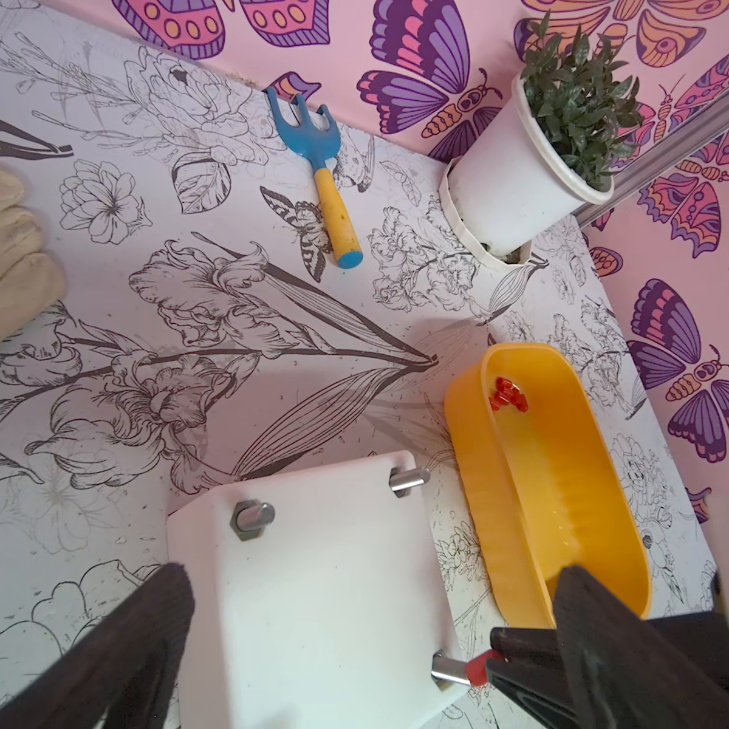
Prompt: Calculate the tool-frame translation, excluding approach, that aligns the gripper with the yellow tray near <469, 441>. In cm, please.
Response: Right: 8.4 cm; down: 13.9 cm.

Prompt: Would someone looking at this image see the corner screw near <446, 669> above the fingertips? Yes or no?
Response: No.

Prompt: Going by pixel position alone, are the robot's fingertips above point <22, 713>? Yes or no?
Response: Yes.

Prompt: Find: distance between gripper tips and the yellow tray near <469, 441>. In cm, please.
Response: 28.3 cm.

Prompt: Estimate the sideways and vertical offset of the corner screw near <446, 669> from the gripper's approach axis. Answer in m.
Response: Right: 0.032 m; down: 0.112 m.

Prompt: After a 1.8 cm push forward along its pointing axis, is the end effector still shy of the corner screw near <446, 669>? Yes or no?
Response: Yes.

